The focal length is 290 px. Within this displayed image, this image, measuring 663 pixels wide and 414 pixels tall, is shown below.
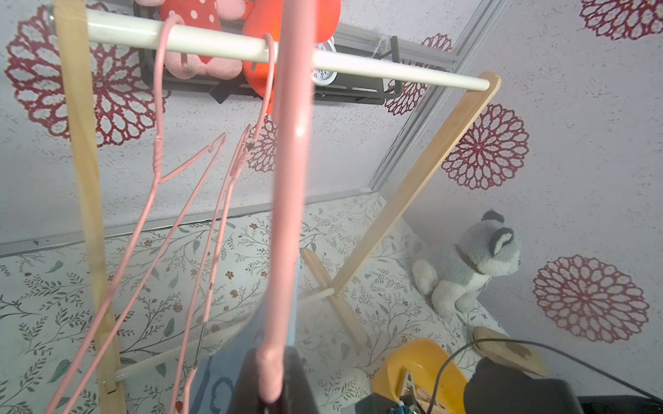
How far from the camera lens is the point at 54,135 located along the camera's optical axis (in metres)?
0.363

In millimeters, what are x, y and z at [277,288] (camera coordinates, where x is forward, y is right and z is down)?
(67, -13, 18)

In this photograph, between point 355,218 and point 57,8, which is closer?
point 57,8

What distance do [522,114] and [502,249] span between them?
315mm

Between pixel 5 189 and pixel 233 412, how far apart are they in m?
0.563

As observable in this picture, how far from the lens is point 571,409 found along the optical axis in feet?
0.764

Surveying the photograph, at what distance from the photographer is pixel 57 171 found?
1.304 feet

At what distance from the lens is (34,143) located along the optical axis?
1.157 feet

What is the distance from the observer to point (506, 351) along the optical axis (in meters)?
0.733

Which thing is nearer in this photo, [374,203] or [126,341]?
[126,341]

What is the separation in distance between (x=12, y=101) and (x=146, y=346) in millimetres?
369

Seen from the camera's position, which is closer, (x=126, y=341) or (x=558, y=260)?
(x=126, y=341)

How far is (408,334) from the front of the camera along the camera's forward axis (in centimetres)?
65.9

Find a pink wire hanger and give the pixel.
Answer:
[288,154]

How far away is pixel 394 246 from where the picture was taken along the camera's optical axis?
840mm

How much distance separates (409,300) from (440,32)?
595 millimetres

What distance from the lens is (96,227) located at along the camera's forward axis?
0.176 metres

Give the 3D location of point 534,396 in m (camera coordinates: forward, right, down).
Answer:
(0.247, 0.142, 0.127)
